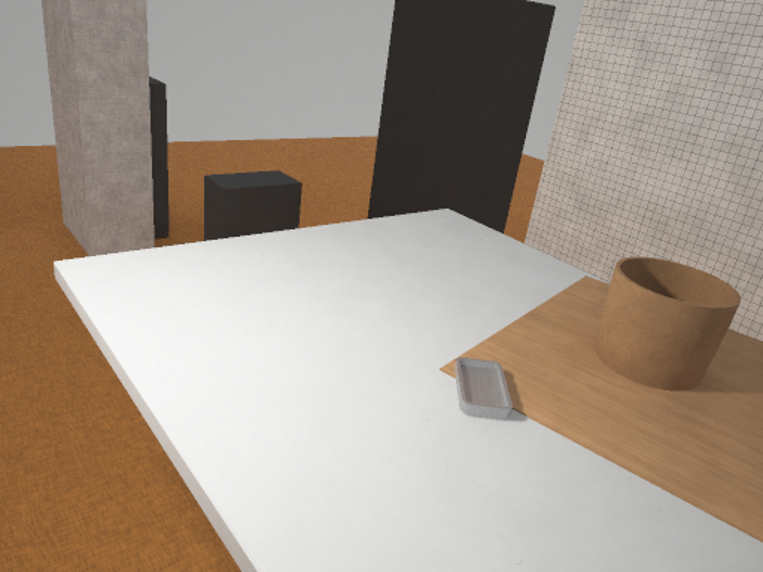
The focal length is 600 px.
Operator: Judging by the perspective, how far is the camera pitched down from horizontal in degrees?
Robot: 25
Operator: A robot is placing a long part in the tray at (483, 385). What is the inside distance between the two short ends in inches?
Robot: 3.3
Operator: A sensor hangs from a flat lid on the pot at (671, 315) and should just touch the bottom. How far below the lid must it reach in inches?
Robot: 4.3
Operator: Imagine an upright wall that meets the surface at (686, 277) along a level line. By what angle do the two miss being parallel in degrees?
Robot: 1
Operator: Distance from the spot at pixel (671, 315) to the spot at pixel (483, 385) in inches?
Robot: 8.8
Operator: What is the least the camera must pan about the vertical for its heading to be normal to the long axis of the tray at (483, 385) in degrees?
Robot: 88
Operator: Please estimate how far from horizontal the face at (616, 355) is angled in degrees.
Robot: 86
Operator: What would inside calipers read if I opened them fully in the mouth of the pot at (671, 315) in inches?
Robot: 5.2
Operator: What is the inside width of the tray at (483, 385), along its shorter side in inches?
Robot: 1.8
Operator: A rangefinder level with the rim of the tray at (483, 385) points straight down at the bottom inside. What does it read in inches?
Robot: 0.3
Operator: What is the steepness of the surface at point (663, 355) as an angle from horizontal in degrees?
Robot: 87
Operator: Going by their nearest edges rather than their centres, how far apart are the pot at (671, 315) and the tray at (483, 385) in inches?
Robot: 5.9
